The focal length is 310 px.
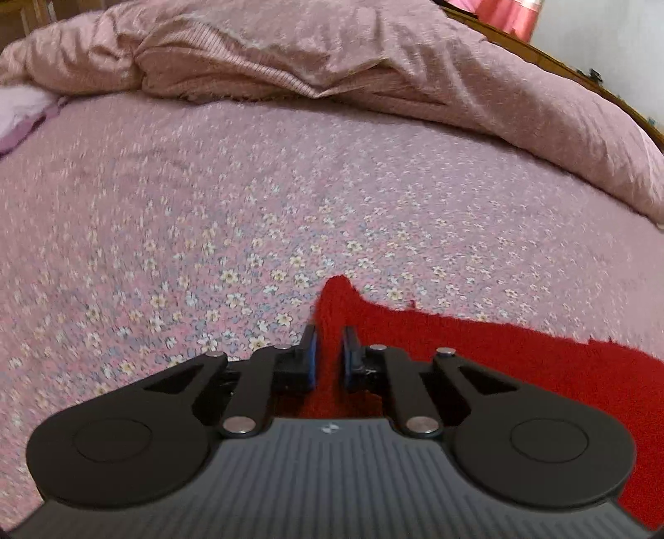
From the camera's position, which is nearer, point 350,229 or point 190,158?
point 350,229

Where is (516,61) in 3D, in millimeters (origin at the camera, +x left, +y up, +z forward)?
(-325, 353, 394)

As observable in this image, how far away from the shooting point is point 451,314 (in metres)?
0.217

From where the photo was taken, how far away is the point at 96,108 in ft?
1.216

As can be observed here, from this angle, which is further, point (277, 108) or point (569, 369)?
point (277, 108)

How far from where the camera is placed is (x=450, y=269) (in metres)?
0.250

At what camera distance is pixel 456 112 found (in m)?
0.433

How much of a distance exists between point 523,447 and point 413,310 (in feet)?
0.551

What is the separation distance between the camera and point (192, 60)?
35.9cm

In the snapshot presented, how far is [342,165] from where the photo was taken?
1.083 feet

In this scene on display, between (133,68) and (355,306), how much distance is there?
1.904 ft

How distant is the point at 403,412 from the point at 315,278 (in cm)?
15.8

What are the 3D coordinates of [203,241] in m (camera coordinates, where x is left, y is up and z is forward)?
(0.097, 0.015, 0.222)

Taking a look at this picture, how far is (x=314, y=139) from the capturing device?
0.360 metres

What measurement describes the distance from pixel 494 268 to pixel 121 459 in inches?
11.58

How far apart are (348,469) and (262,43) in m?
0.498

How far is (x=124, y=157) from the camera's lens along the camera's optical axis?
284 mm

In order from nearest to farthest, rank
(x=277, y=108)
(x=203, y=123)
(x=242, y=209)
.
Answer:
1. (x=242, y=209)
2. (x=203, y=123)
3. (x=277, y=108)

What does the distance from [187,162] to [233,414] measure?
29.8 cm

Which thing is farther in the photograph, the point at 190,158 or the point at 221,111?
the point at 221,111

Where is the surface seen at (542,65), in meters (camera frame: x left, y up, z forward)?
(-1.541, 1.432, 1.544)

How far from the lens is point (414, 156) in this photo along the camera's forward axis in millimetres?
373

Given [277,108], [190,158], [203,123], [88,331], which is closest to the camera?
[88,331]
